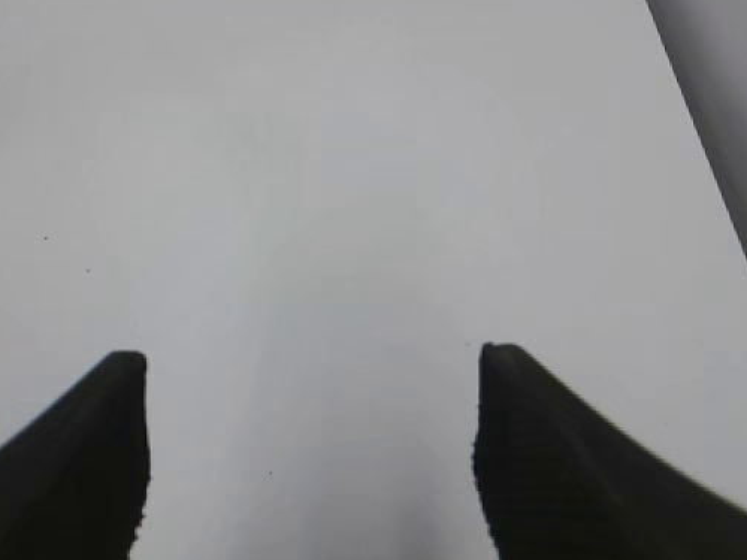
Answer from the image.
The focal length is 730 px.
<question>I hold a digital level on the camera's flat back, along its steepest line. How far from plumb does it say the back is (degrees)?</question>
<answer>55</answer>
